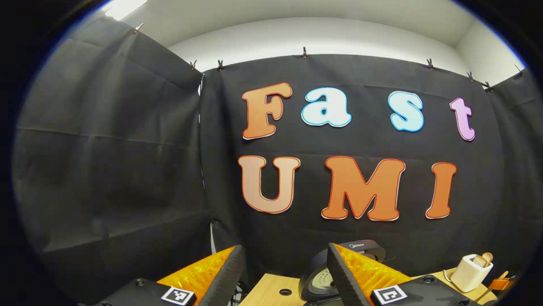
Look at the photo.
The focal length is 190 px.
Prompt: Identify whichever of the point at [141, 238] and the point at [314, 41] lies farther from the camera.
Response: The point at [314, 41] is farther.

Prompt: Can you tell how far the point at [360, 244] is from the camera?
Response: The point at [360, 244] sits about 324 millimetres away.

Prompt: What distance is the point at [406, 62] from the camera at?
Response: About 682 millimetres.

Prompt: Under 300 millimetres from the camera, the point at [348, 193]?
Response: Nope

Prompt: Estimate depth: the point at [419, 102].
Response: About 638 millimetres.

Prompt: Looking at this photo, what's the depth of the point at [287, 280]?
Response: 682 millimetres from the camera.

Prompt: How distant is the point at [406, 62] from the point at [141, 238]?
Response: The distance is about 1586 millimetres.

